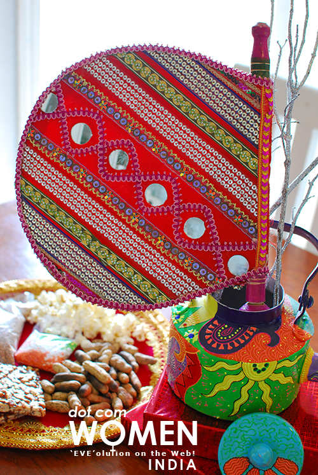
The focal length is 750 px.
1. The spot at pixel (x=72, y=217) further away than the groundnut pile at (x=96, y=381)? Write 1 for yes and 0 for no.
0
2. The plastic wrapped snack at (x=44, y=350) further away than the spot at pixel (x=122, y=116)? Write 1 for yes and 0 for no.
1
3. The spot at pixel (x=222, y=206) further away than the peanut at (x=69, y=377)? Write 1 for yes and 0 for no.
0
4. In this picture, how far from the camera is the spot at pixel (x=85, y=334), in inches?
The camera is 40.1 inches from the spot at pixel (x=85, y=334).
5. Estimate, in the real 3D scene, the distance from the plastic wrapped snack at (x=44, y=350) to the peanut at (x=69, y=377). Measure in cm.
roughly 5.4 centimeters
